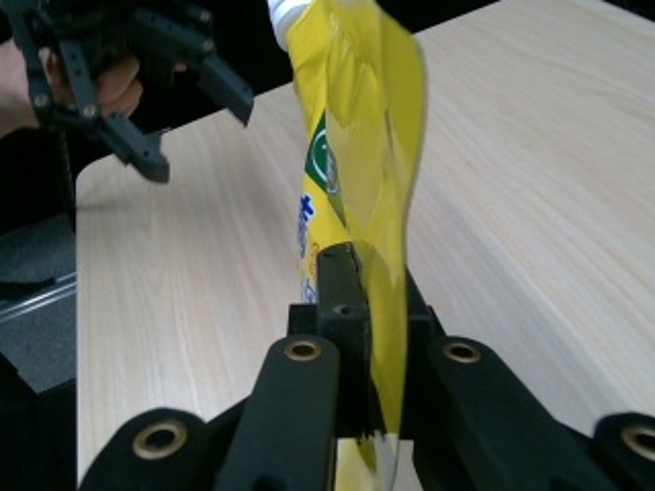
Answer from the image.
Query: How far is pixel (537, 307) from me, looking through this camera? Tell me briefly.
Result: 28.5 cm from the camera.
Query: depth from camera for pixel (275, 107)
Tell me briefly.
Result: I'd say 47.9 cm.
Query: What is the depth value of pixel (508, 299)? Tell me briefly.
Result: Approximately 29.2 cm.
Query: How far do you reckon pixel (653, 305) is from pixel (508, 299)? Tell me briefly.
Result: Estimated: 8.1 cm.
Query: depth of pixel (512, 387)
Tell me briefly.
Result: Somewhere near 6.3 cm.
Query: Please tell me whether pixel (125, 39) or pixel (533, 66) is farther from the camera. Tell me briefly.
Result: That would be pixel (533, 66).
